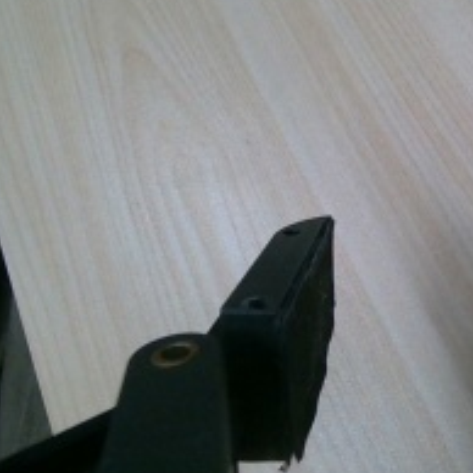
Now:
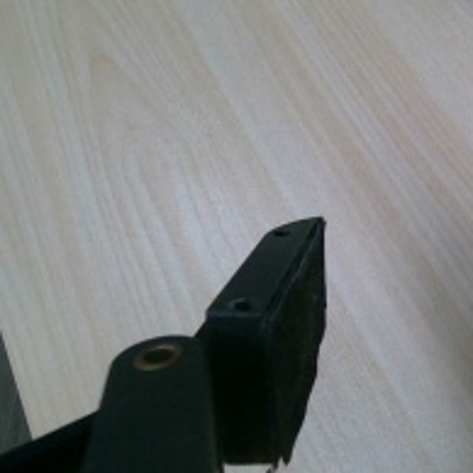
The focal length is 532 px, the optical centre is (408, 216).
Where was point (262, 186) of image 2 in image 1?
[302, 199]
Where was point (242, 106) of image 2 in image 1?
[283, 112]
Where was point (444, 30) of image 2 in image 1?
out of view
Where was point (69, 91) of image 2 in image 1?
[100, 85]
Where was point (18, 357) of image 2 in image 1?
[41, 363]
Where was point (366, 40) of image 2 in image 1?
[417, 50]
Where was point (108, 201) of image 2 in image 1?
[139, 204]
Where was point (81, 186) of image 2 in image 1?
[111, 187]
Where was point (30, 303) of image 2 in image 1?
[55, 307]
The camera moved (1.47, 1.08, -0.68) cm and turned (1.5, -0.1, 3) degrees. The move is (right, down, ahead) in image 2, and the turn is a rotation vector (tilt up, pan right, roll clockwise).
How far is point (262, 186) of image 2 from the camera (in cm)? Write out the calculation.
Match in image 1: (302, 199)
Lens distortion: small
Corrected for the turn = (302, 199) rotated by (-1.5, 0.1, -3) degrees = (303, 218)
Parallax in x = 303 - 262 = 41 px
Pixels from centre = 303 - 408 = -105 px
Depth = (focal length × move right - pixels from centre × move ahead) / parallax = (532 × 1.47 - (-105) × (-0.68)) / 41 = (782.04 - 71.4) / 41 = 710.64 / 41 = 17.3 cm
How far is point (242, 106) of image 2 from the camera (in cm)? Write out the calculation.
Match in image 1: (283, 112)
Lens distortion: small
Corrected for the turn = (283, 112) rotated by (-1.5, 0.1, -3) degrees = (280, 133)
Parallax in x = 280 - 242 = 38 px
Pixels from centre = 280 - 408 = -128 px
Depth = (focal length × move right - pixels from centre × move ahead) / parallax = (532 × 1.47 - (-128) × (-0.68)) / 38 = (782.04 - 87.04) / 38 = 695 / 38 = 18.3 cm
